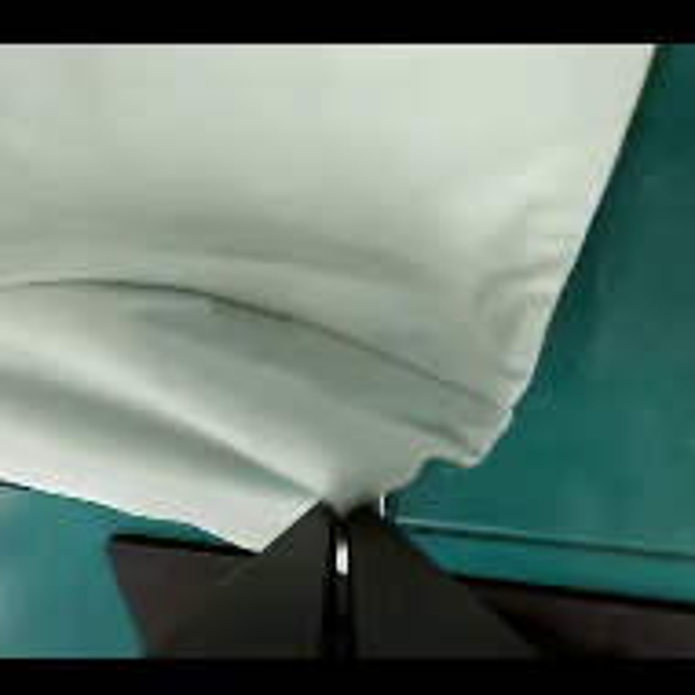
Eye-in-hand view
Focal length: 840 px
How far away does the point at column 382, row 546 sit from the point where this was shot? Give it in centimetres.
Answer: 14.1 centimetres
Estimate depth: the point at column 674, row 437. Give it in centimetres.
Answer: 22.5 centimetres
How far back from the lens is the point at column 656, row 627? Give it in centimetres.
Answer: 26.3 centimetres
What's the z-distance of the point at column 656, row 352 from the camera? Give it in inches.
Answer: 8.4 inches
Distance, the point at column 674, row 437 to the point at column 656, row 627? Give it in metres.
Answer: 0.074 metres
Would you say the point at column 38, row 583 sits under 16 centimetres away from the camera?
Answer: no
